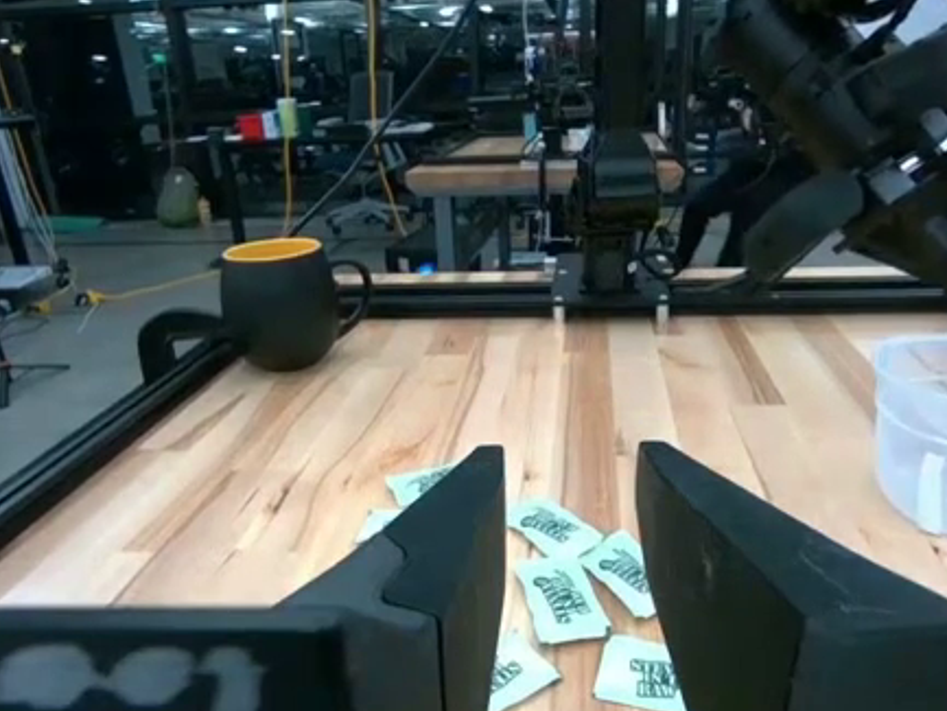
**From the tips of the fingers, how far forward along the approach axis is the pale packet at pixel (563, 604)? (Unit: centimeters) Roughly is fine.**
18

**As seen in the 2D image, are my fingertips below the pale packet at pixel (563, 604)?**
no

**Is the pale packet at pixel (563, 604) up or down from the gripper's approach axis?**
down

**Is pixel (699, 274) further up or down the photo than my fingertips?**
up

